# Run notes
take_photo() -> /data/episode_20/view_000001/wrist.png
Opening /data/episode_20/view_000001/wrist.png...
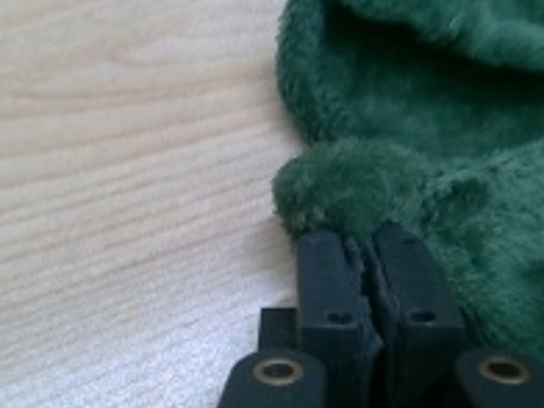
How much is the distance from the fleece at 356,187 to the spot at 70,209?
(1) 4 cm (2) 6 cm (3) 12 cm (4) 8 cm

2

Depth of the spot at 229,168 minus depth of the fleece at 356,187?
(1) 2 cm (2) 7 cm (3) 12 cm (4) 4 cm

4

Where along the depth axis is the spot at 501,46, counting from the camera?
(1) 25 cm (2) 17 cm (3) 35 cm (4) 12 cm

4

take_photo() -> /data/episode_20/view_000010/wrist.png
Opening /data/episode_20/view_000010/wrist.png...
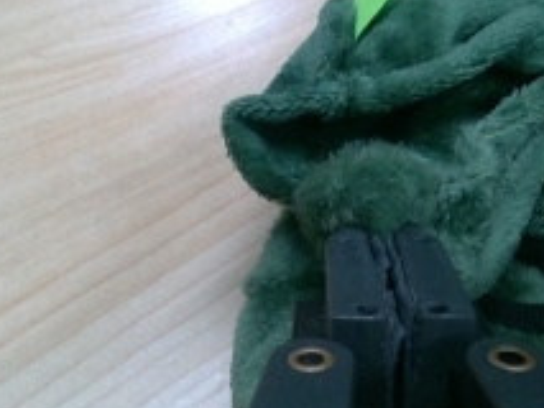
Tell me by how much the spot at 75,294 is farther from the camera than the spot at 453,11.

4 cm

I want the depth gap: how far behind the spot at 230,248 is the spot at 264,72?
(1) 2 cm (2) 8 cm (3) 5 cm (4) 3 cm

3

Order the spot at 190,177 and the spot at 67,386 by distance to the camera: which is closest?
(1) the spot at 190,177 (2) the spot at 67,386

2

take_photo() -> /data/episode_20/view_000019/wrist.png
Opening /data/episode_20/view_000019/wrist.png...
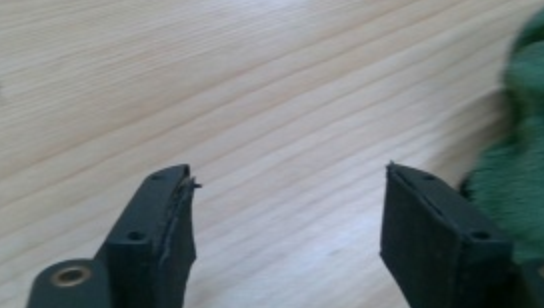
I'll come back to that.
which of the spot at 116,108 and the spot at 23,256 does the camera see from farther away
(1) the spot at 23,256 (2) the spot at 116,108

2

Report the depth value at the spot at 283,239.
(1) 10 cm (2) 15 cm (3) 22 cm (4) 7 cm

2

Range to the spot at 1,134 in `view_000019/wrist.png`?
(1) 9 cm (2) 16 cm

2

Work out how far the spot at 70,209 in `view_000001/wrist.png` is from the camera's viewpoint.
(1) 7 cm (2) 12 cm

2

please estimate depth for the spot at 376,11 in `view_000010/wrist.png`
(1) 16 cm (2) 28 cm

1

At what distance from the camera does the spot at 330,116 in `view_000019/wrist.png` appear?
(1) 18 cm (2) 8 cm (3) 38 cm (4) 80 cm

1

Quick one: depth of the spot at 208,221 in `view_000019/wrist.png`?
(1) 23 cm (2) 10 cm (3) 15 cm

3

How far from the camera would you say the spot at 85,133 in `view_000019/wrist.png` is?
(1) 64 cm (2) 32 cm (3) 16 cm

3

